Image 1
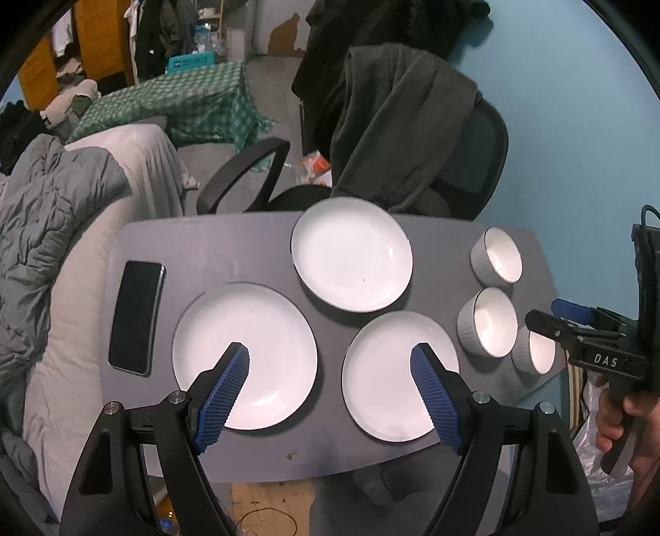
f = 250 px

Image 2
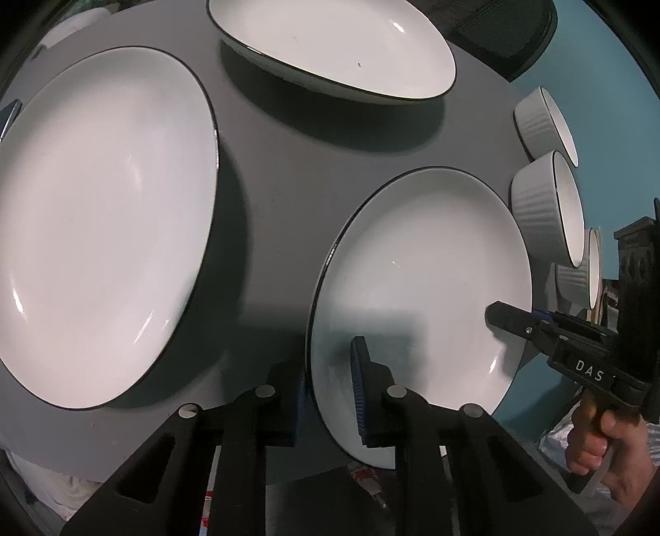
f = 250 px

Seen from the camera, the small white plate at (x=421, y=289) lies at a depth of 12.8 cm.
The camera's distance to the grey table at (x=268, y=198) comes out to 10.6 cm.
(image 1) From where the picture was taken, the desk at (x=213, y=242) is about 30.8 cm away.
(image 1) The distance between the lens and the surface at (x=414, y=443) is 26.3 cm.
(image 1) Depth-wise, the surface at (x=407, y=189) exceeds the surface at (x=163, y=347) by 22.4 cm.
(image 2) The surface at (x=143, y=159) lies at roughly 8.4 cm from the camera.
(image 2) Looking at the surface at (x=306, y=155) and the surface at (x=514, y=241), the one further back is the surface at (x=514, y=241).
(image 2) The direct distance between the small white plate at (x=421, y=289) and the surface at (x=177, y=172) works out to 13.2 cm.
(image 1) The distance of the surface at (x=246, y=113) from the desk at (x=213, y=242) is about 112.5 cm.
